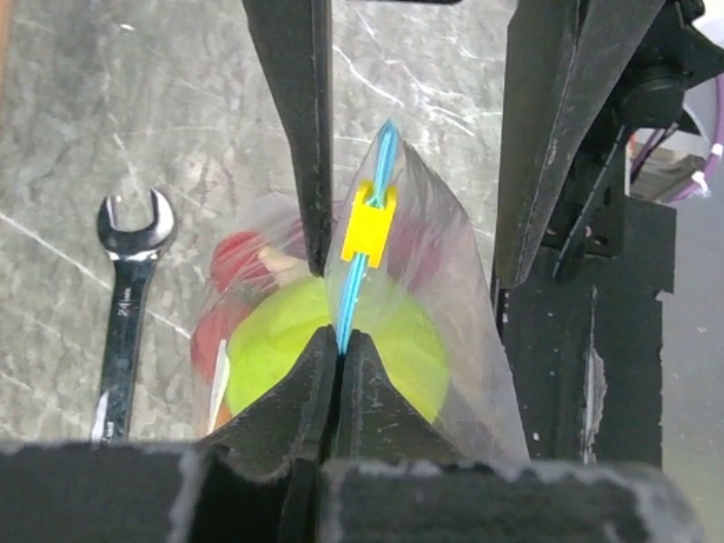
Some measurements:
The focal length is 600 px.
Q1. Which is closer: the spot at pixel 282,0, the spot at pixel 131,163?
A1. That's the spot at pixel 282,0.

Q2. Is the spot at pixel 216,141 more remote from the camera than the spot at pixel 285,402?
A2. Yes.

Q3. Range to the spot at pixel 178,28 in centimeters?
A3. 42.3 centimetres.

Q4. So how far is the spot at pixel 282,0 from the spot at pixel 285,402 in centimeters?
A4. Roughly 7.3 centimetres.

Q5. What's the depth of the spot at pixel 539,293 in this frame in centimeters?
A5. 40.2 centimetres or so.

Q6. At what distance from the camera does the spot at pixel 238,76 appear in centimeters?
A6. It's 41.9 centimetres away.

Q7. What distance separates the spot at pixel 178,28 from the spot at pixel 216,141 in centimeters?
A7. Straight line: 9.2 centimetres.

Q8. Measure how far the spot at pixel 131,163 and the spot at pixel 539,293 are from each other. Use centimeters.
A8. 28.4 centimetres

